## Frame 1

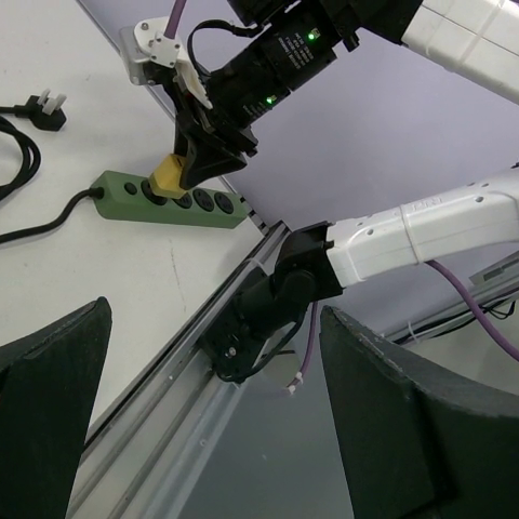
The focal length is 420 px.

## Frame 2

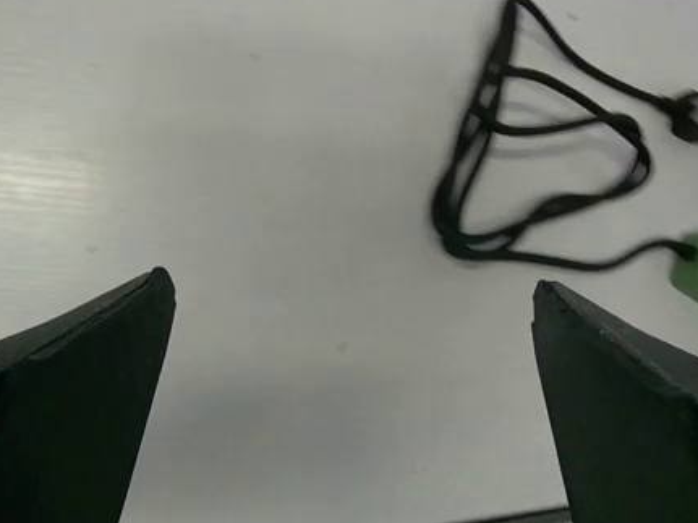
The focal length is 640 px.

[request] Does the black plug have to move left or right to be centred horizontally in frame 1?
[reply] Right
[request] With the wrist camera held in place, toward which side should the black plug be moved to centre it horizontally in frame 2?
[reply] Left
